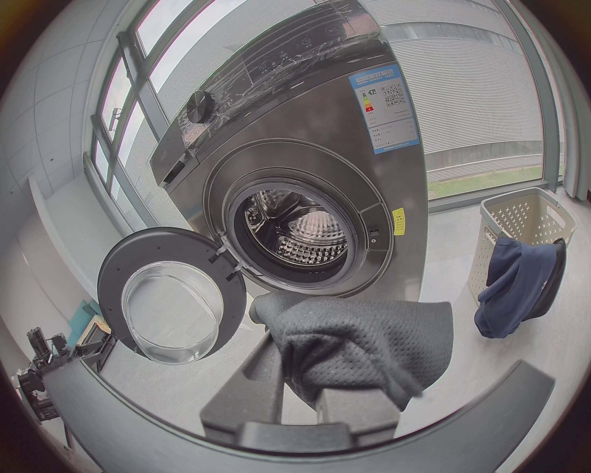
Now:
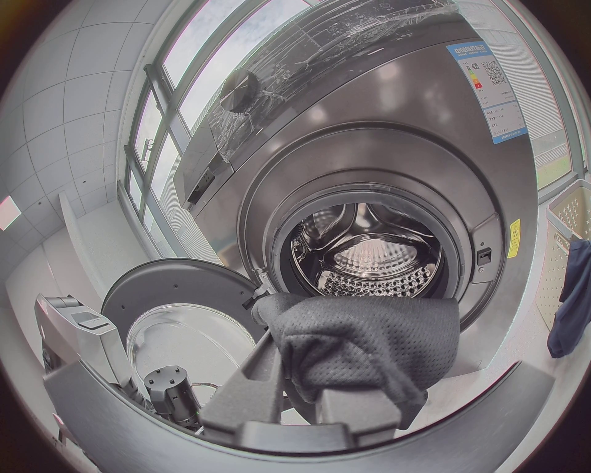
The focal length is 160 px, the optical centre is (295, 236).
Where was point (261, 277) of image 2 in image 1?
[222, 239]
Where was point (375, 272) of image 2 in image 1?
[319, 239]
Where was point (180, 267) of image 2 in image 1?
[161, 233]
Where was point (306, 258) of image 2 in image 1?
[264, 225]
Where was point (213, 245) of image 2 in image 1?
[184, 214]
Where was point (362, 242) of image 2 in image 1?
[310, 212]
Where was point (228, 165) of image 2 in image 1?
[194, 158]
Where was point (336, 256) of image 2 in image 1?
[290, 223]
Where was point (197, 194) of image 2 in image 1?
[171, 176]
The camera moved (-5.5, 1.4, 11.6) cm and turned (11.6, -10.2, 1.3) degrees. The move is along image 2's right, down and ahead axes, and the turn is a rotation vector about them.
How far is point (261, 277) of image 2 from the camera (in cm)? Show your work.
Same point in image 1: (222, 239)
Lens distortion: small
Without the rotation = (222, 239) rotated by (-11.6, 10.2, -1.3) degrees = (253, 272)
Disparity in x = 253 - 261 = -8 px, too small to triangulate
Depth by eye ≈ 34.2 cm
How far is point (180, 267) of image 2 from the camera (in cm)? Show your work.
Same point in image 1: (161, 233)
Lens distortion: too large to triangulate
Depth by eye ≈ 25.4 cm
